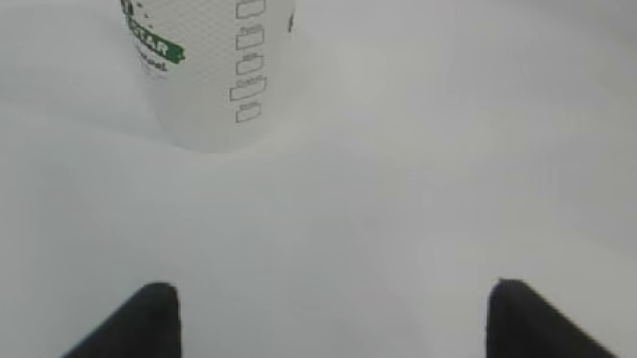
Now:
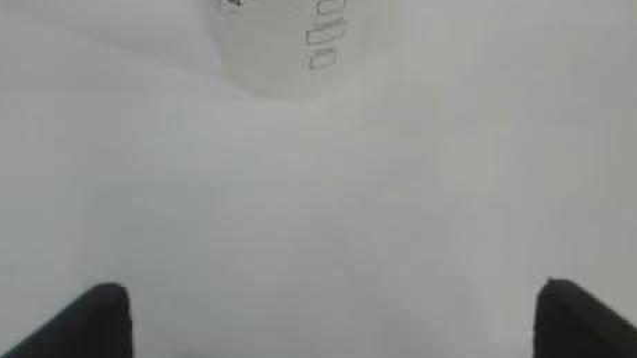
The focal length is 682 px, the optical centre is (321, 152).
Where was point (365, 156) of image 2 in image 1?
[292, 199]
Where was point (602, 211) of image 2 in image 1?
[508, 232]
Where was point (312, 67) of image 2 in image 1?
[239, 120]
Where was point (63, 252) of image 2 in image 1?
[10, 313]
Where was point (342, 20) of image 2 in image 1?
[262, 76]
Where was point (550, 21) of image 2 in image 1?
[460, 60]
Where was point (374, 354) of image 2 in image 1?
out of view
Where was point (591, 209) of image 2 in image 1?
[498, 232]
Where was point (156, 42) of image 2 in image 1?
[94, 105]
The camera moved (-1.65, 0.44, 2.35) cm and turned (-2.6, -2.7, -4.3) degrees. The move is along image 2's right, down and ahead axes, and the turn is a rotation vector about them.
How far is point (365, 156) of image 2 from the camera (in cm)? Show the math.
Same point in image 1: (292, 199)
Lens distortion: small
Without the rotation = (292, 199) rotated by (2.6, 2.7, 4.3) degrees = (322, 167)
Disparity in x = 322 − 365 = -43 px
Pixels from centre = 322 − 321 = 1 px
Depth = (focal length × move right − pixels from centre × move ahead) / disparity = (682 × (-1.65) − 1 × 2.35) / (-43) = (-1125.3 − 2.35) / (-43) = -1127.65 / (-43) = 26.2 cm
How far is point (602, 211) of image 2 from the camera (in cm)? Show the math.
Same point in image 1: (508, 232)
Lens distortion: small
Without the rotation = (508, 232) rotated by (2.6, 2.7, 4.3) degrees = (537, 217)
Disparity in x = 537 − 602 = -65 px
Pixels from centre = 537 − 321 = 216 px
Depth = (focal length × move right − pixels from centre × move ahead) / disparity = (682 × (-1.65) − 216 × 2.35) / (-65) = (-1125.3 − 507.6) / (-65) = -1632.9 / (-65) = 25.1 cm
